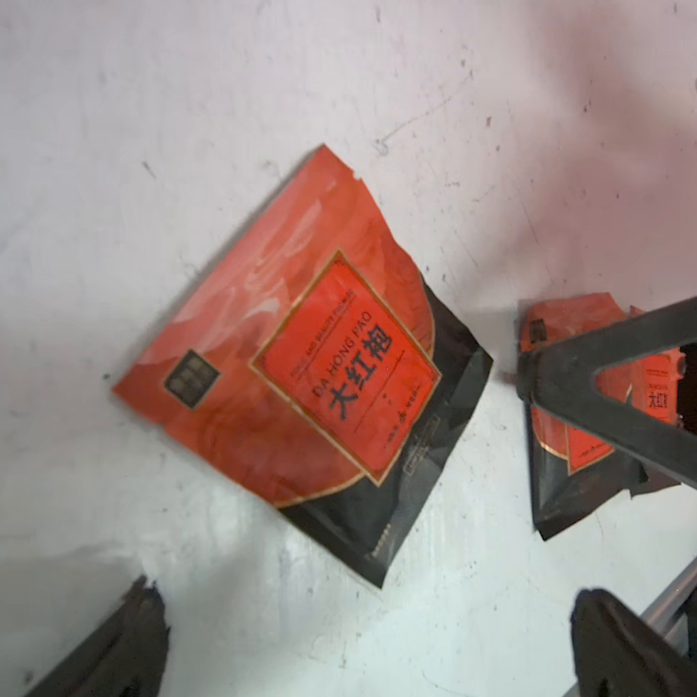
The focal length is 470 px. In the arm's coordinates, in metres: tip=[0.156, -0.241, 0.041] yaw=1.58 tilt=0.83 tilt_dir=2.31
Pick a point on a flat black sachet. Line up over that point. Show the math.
Flat black sachet: pixel (305, 380)
Spot straight below the gripper: (292, 567)
Error right in the image ≈ 0.000 m
Error up in the image ≈ 0.045 m
Image right, in the arm's axes = (cos(yaw), sin(yaw)) = (cos(1.58), sin(1.58)) = (-0.009, 1.000)
Image up, in the arm's axes = (-sin(yaw), cos(yaw)) = (-1.000, -0.009)
Move = error right · image right + error up · image up = 0.000 · (-0.009, 1.000) + 0.045 · (-1.000, -0.009) = (-0.045, 0.000) m
Target = tip + move = (0.156, -0.241) + (-0.045, 0.000) = (0.111, -0.241) m
Length of the move = √((-0.045)² + 0.000²) = 0.045 m
Already lined up (within 0.02 m)? 0.045 ≥ 0.02, so no
